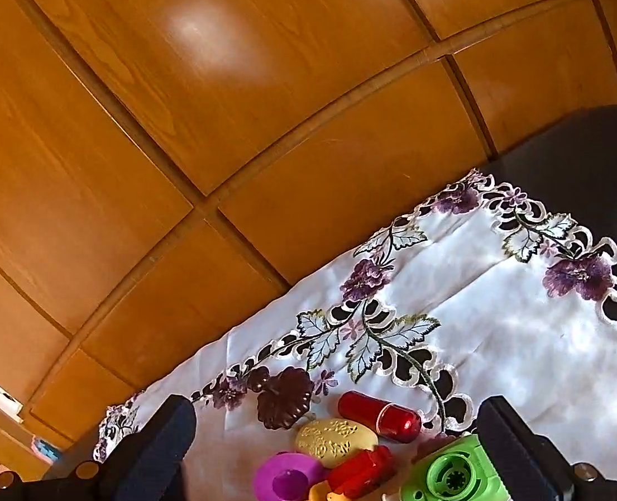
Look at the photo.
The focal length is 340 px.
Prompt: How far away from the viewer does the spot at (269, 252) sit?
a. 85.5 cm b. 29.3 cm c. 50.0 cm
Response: c. 50.0 cm

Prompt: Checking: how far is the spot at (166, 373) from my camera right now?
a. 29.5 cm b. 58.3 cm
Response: b. 58.3 cm

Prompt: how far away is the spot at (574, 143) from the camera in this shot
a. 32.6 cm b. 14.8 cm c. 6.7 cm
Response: a. 32.6 cm

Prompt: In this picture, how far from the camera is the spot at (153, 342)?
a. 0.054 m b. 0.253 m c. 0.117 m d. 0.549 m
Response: d. 0.549 m

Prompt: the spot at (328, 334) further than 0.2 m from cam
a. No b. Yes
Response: b. Yes

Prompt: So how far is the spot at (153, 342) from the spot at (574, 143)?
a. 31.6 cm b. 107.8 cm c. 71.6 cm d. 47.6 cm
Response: c. 71.6 cm

